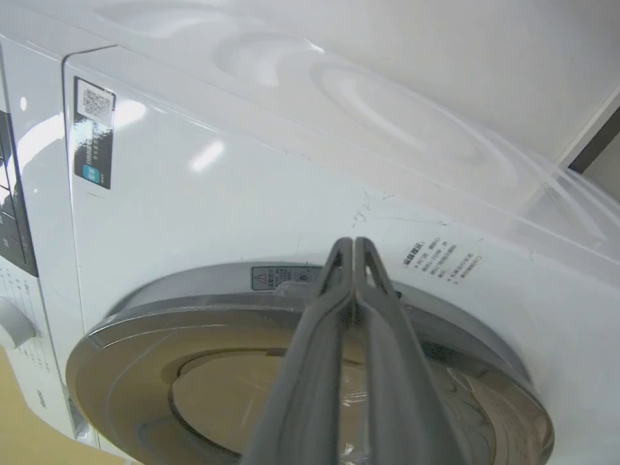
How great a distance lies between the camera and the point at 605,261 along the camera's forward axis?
0.231 metres

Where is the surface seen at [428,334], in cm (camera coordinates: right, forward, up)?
(7.6, 19.5, -6.5)

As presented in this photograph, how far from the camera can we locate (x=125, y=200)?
0.741ft

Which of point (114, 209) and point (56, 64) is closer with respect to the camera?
point (56, 64)

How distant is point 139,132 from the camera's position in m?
0.193

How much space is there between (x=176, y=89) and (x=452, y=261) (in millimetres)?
203

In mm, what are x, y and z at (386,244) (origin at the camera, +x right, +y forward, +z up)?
(51, 209, -8)

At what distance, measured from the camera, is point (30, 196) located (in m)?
0.245

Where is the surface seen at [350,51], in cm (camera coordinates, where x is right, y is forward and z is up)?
(7.6, 58.3, 33.9)

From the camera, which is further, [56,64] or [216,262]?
[216,262]

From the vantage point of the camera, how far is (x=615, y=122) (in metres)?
0.559

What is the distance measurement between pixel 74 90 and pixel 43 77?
0.019 meters

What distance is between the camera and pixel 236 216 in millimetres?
215

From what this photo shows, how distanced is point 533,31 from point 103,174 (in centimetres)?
68.5

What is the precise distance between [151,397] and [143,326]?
0.166 m

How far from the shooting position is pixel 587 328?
0.748 feet

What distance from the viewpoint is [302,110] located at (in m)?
0.235

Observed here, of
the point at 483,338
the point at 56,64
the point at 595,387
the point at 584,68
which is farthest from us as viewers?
the point at 584,68

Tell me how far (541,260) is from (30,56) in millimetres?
331

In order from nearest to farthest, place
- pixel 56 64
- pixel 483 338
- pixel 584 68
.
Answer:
pixel 56 64, pixel 483 338, pixel 584 68

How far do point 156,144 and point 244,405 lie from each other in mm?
346

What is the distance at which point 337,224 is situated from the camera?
20.5 cm

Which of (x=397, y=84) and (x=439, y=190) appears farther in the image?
(x=397, y=84)
